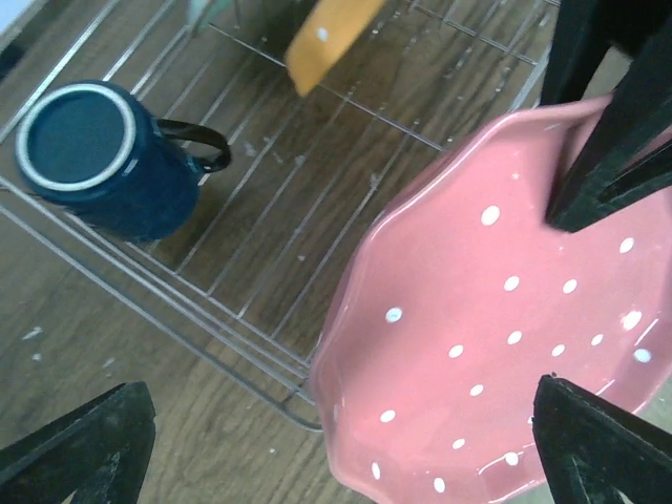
distance camera the spot at (449,102)
In millimeters, please.
about 359 mm
How far does the spot at (340,168) lie from the point of view of this shot, in millimeters?
about 350 mm
If I'm looking through this camera, how far away is the spot at (532,473), in millimeters?
about 206 mm
In this image, is the spot at (513,20) over 900 mm away from the camera? (yes/no)
no
Distance of the spot at (407,240) from camera < 60 mm? (yes/no)
no
From this vantage point, how far off is the spot at (62,218), in millimeters?
about 352 mm
The spot at (533,287) closer than 91 mm to the lens? (yes/no)
no
